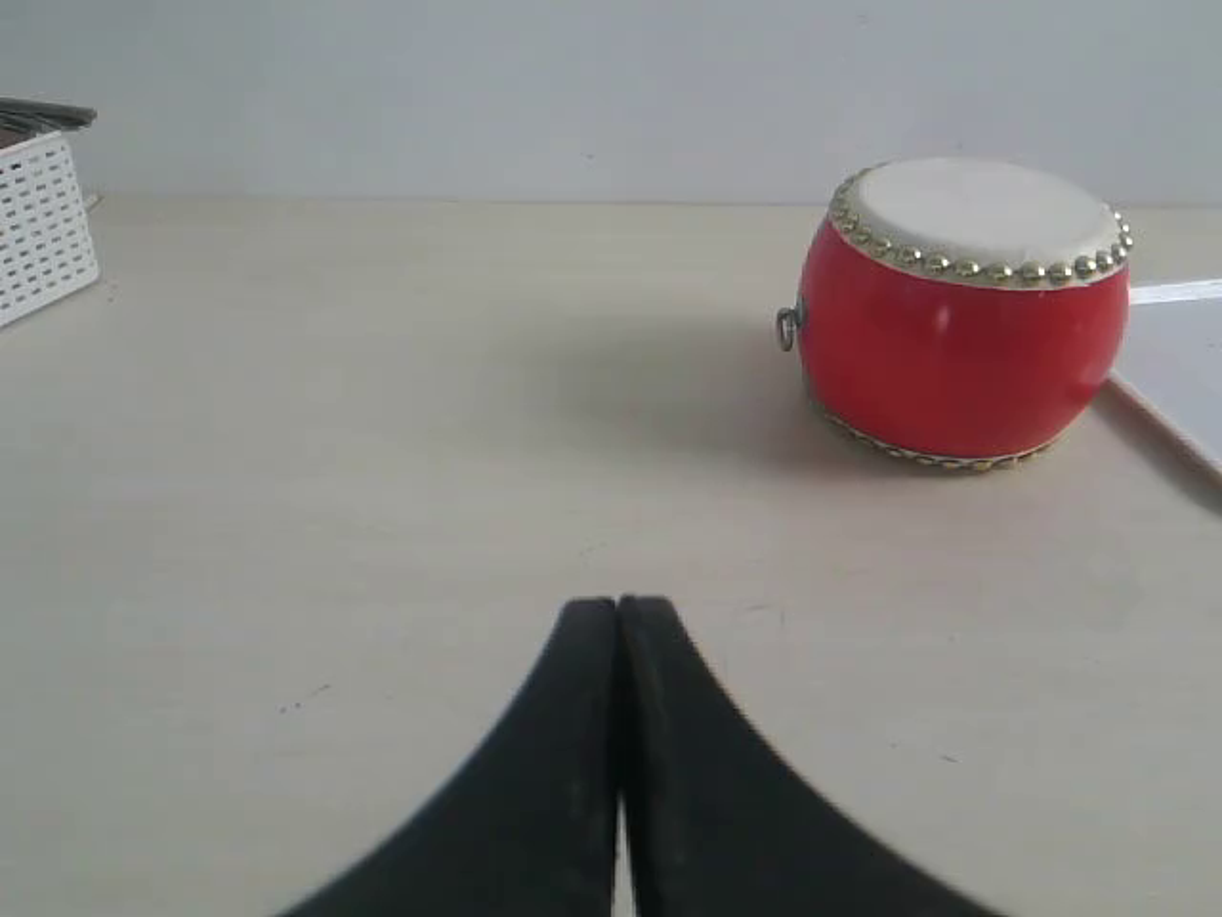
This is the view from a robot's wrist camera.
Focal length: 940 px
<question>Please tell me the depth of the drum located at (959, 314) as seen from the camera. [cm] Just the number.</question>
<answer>36.9</answer>
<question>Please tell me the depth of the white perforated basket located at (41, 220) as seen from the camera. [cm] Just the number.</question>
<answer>51.7</answer>
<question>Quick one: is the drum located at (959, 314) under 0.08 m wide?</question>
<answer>no</answer>
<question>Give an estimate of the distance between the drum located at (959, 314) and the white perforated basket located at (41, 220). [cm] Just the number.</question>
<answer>47.4</answer>
